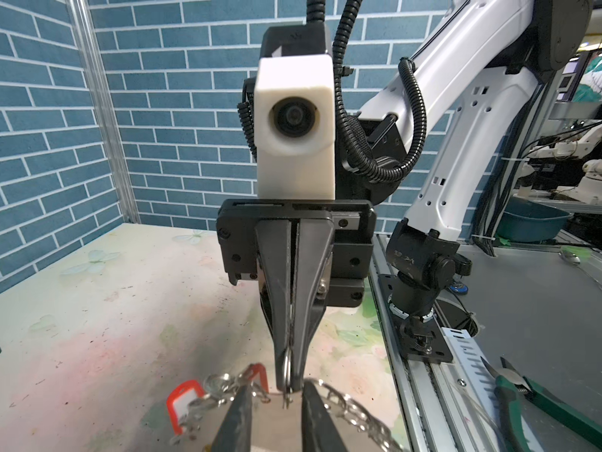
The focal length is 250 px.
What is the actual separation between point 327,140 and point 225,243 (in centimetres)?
8.7

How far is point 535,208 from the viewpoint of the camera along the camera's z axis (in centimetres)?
79.9

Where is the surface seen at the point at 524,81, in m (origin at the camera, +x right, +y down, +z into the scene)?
(0.241, -0.145, 0.320)

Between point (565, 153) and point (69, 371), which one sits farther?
point (565, 153)

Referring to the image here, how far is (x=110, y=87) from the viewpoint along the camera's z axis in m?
0.651

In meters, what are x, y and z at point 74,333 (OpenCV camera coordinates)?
(-0.362, 0.159, 0.356)

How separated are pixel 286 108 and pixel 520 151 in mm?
723

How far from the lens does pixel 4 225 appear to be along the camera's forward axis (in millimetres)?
447

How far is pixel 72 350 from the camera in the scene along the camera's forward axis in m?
0.330

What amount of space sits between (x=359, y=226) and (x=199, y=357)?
30.8 cm

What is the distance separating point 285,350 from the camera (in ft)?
0.351

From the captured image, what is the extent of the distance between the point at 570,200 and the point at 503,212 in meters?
0.552

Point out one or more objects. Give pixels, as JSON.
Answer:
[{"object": "red tag", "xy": [183, 405]}]

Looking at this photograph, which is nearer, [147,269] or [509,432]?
[509,432]

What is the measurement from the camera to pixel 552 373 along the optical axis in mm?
379

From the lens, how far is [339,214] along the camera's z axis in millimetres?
168

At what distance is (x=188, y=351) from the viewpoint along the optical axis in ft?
1.141

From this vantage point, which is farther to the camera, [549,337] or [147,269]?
[147,269]
